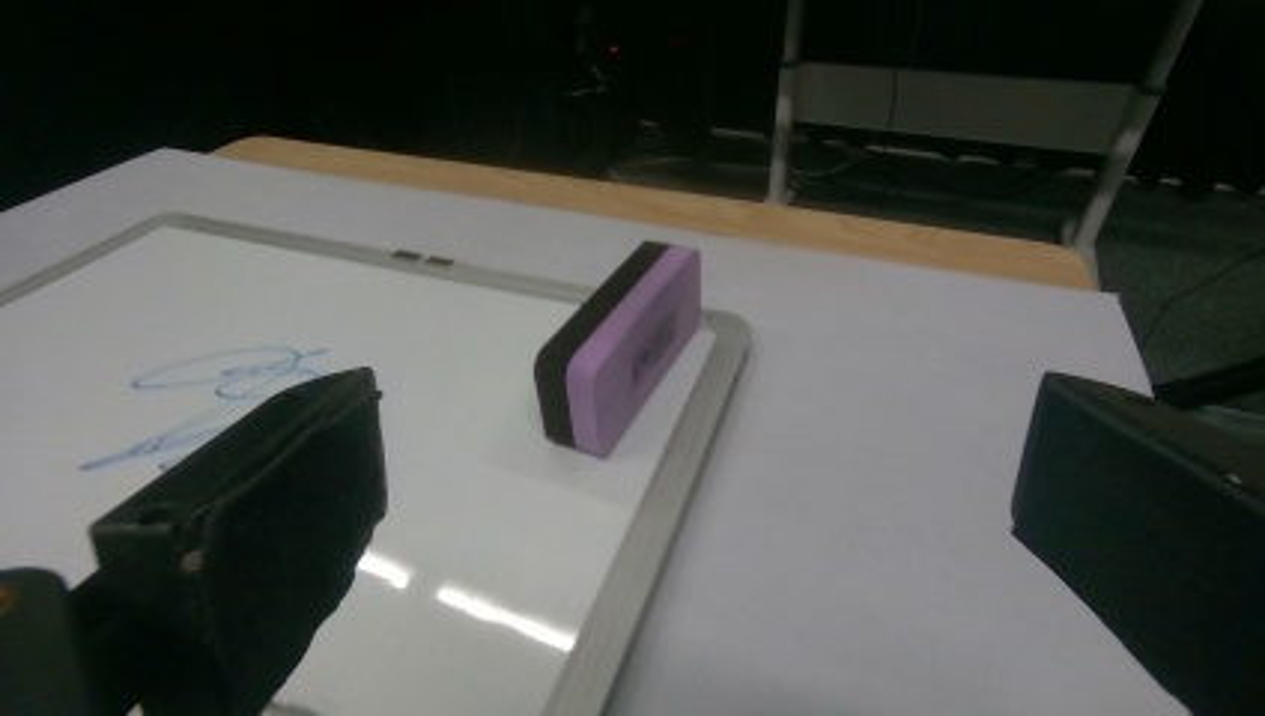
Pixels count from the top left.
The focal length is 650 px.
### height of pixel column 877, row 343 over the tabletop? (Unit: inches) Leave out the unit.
0.0

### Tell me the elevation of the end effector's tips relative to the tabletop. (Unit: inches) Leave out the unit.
5.6

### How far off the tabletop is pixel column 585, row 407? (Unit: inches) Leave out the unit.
1.6

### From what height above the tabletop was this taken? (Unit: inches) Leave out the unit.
8.5

